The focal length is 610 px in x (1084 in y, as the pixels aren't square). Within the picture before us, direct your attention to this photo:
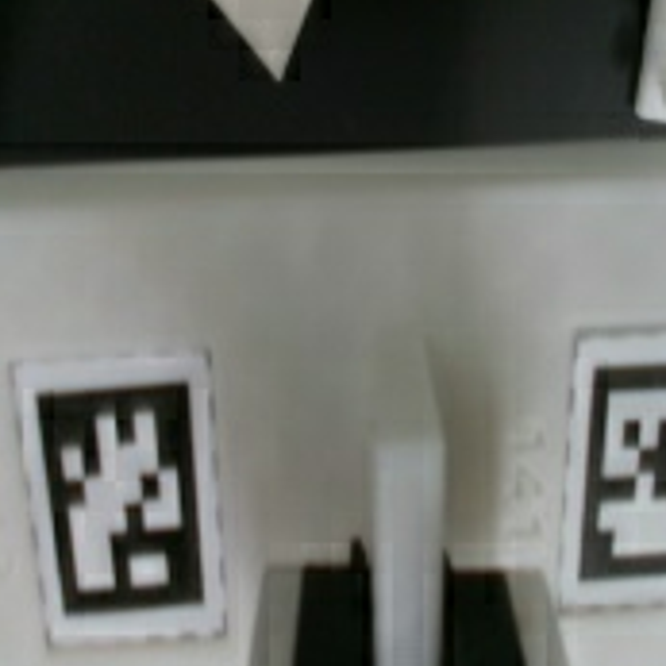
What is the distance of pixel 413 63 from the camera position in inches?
5.52

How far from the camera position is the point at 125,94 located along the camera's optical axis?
0.465ft

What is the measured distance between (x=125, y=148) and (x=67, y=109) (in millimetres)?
13

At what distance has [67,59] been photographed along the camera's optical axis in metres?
0.14

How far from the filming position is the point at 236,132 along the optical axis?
144mm

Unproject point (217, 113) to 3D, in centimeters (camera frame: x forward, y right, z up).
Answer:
(14.3, -2.7, 2.9)

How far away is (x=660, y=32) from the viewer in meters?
0.14

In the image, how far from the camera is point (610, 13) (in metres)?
0.14

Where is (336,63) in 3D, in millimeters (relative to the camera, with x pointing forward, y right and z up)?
(140, 1, 35)

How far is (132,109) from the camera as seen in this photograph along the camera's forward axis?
0.467 feet

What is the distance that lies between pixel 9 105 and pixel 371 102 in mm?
82

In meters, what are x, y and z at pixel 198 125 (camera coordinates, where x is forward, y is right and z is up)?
(0.144, -0.032, 0.027)

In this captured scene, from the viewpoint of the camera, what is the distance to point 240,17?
0.11 m

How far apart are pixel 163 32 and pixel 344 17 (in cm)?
4.1

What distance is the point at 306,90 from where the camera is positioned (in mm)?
142

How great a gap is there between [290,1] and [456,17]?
0.05m
